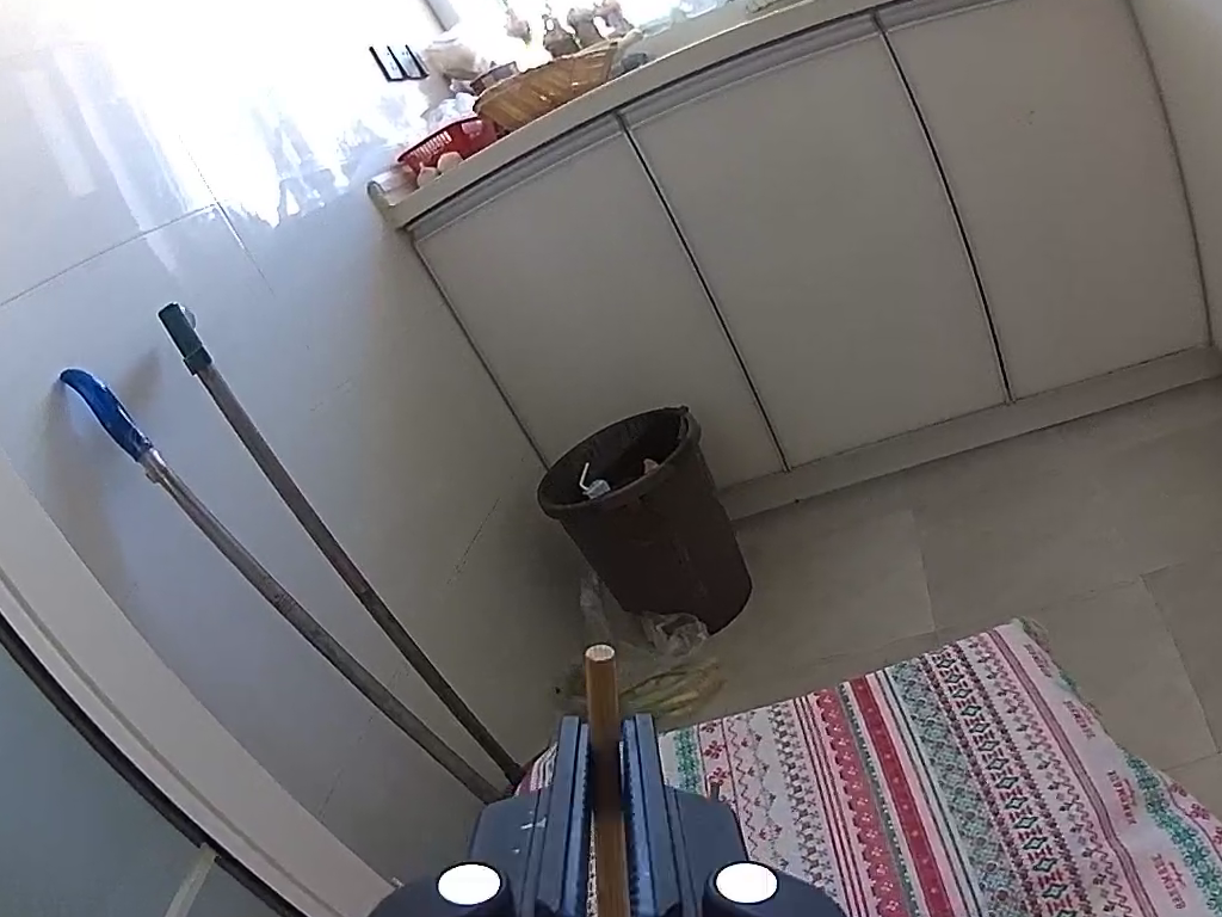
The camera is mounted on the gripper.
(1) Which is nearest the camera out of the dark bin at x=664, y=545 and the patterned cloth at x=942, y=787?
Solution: The patterned cloth.
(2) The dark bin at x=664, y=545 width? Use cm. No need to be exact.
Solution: 21 cm.
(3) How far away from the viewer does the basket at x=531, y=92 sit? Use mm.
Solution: 979 mm.
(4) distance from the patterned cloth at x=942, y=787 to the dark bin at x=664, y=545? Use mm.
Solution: 617 mm.
